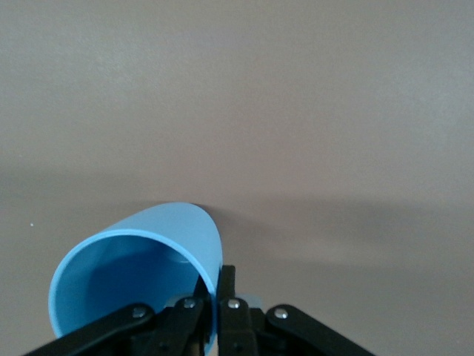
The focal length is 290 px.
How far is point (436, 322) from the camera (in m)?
0.23
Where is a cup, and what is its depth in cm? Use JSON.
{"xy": [140, 275], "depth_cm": 19.3}
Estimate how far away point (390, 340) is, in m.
0.23
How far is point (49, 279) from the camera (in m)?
0.24
